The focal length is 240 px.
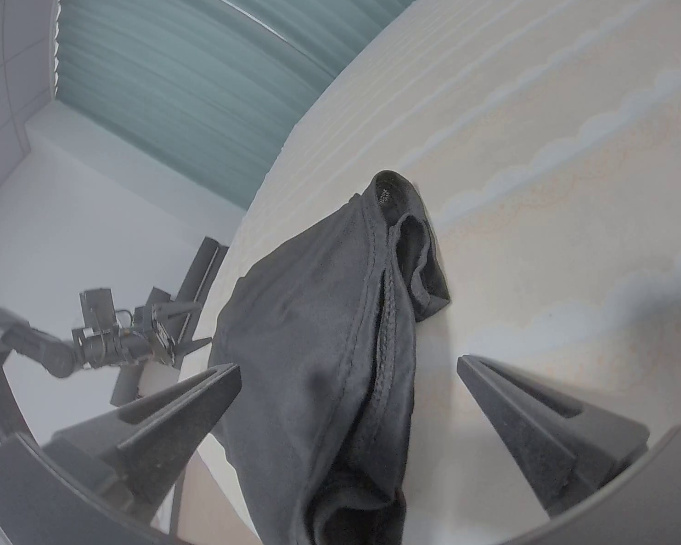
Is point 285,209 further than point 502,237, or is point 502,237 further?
point 285,209

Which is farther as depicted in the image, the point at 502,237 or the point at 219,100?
the point at 219,100

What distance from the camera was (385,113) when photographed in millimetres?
260

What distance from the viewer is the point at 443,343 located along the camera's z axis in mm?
100

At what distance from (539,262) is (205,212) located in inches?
98.84

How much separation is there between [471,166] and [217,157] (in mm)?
2254

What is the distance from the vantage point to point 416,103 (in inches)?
8.15

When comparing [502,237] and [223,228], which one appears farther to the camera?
[223,228]

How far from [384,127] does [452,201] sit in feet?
0.57

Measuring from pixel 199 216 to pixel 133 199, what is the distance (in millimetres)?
662

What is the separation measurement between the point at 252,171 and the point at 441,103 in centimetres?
211.1

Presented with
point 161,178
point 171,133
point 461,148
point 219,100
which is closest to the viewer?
point 461,148

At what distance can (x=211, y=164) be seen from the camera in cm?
187.8

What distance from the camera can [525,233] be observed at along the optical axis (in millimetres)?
87

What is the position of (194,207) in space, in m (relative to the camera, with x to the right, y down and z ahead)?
(-1.406, -0.595, 2.019)

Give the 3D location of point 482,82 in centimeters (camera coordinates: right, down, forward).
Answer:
(11.7, -15.1, 13.8)

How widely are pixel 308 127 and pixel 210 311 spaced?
0.67m

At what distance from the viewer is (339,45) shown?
1020 millimetres

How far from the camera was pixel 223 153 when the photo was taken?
176.8cm

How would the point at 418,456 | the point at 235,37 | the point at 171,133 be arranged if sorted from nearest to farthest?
the point at 418,456 → the point at 235,37 → the point at 171,133

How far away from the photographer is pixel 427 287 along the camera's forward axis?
111 mm

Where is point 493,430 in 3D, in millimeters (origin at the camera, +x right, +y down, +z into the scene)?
(54, 58, 68)

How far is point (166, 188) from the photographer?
73.15 inches
